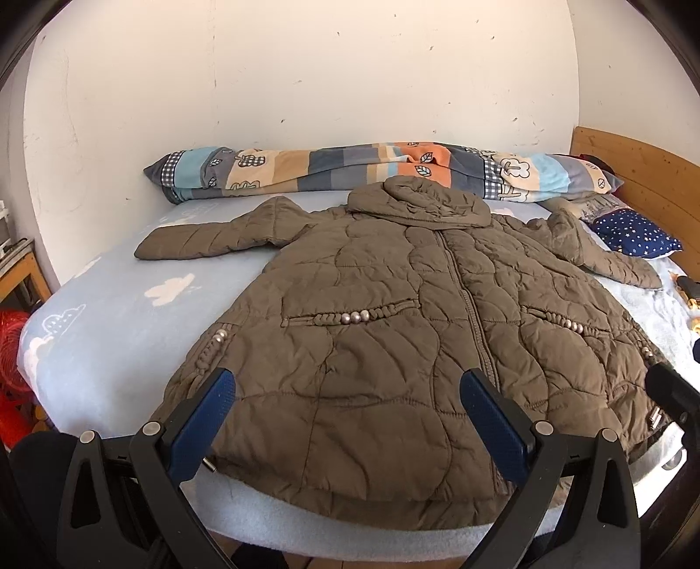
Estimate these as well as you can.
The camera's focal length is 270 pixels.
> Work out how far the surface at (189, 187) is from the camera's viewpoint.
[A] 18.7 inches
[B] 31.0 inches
[B] 31.0 inches
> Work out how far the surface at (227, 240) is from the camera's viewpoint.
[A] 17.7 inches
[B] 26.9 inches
[A] 17.7 inches
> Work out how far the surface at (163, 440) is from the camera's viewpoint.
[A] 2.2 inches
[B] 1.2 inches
[A] 2.2 inches
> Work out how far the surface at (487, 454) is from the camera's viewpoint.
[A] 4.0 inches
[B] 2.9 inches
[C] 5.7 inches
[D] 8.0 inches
[C] 5.7 inches
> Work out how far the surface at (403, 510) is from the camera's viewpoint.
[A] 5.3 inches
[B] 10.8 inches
[A] 5.3 inches
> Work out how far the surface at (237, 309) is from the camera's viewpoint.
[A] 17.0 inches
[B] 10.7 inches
[B] 10.7 inches
